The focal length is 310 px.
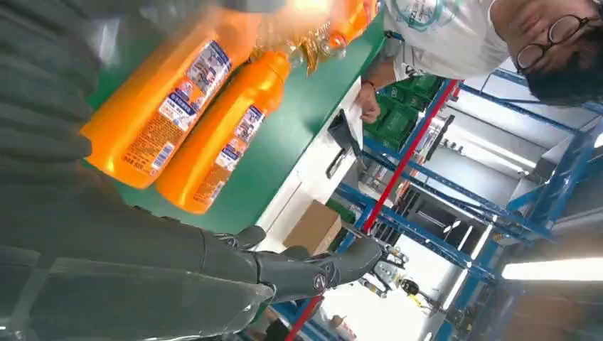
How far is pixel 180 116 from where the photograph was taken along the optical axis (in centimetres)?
32.9

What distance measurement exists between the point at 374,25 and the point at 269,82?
0.503 meters

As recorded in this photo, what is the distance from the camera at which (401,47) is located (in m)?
0.959

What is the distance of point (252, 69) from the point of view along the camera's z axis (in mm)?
436

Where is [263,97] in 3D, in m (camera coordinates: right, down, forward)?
(-0.055, -0.109, 0.444)

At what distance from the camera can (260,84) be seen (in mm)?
437

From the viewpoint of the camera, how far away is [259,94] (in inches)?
17.26

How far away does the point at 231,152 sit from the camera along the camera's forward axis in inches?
17.24

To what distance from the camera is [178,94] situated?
31.8cm

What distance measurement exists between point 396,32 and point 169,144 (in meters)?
0.811

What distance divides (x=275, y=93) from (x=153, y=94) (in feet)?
0.633

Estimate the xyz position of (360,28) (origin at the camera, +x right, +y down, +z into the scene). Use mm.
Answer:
(113, -280, 593)

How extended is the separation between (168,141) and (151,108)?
4.0 centimetres

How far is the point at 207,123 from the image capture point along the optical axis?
42.0 centimetres

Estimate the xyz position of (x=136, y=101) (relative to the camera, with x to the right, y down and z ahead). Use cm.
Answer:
(-16.0, -6.9, 29.7)

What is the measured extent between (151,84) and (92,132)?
0.235 feet

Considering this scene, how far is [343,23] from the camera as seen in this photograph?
556 millimetres
